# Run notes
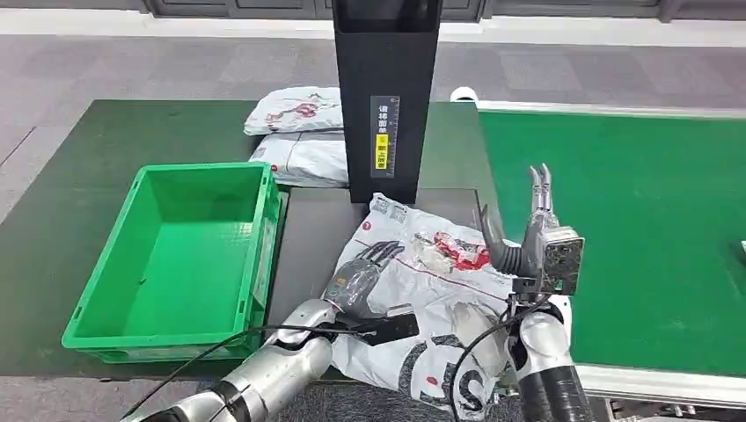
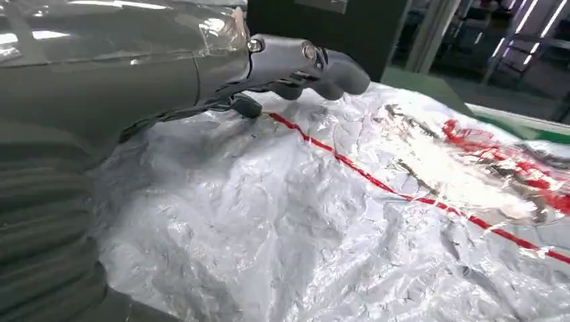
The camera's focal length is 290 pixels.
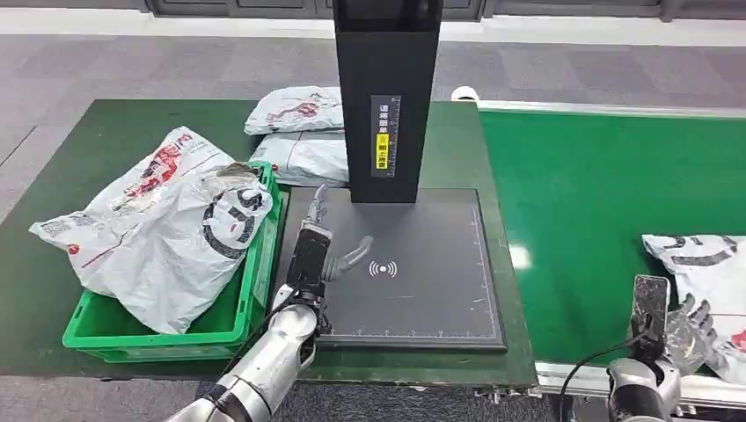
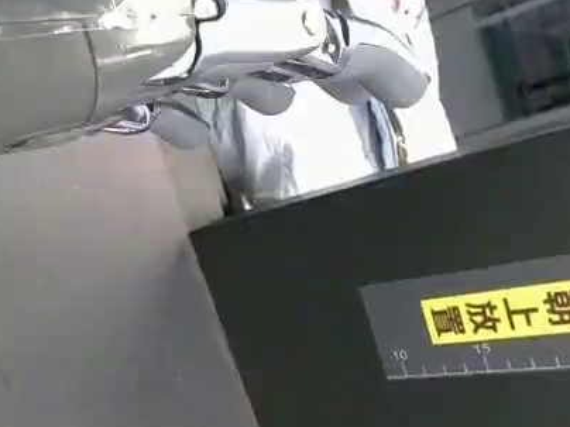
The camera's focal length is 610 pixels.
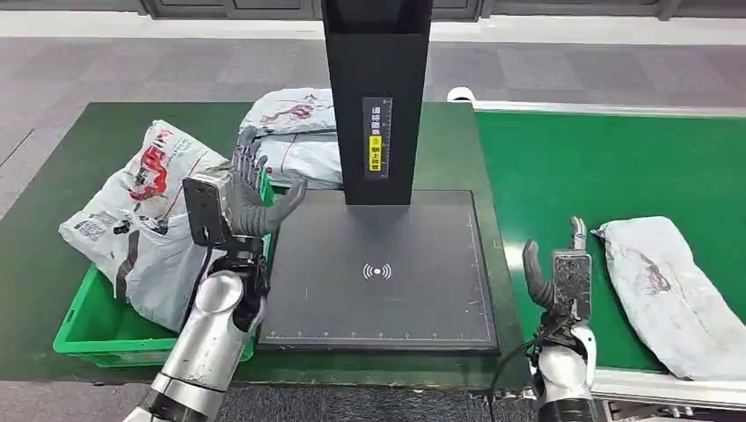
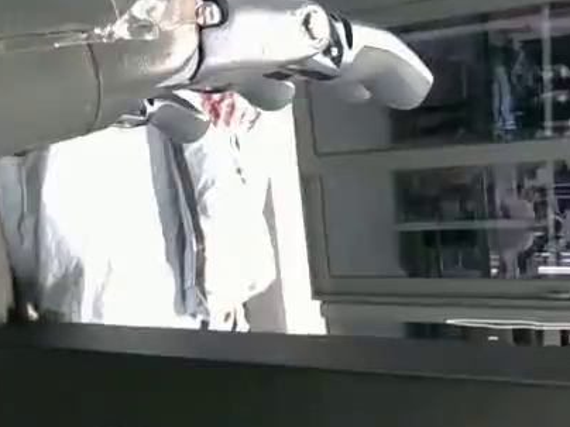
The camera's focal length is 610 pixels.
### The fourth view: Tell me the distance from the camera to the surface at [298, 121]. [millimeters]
378

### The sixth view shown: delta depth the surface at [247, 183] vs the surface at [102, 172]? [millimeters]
137

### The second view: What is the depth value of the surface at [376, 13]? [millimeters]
255

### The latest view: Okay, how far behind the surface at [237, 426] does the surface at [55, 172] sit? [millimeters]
113

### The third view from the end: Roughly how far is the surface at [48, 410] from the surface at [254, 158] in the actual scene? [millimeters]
181

